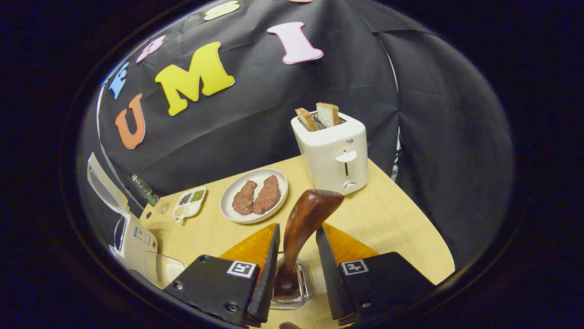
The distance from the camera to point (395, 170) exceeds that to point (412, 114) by 30.6 cm.
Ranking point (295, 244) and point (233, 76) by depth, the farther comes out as point (233, 76).
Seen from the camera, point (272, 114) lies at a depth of 55.7 cm.
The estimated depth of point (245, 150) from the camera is 61.8 cm.
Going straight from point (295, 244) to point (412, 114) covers 78.4 cm.
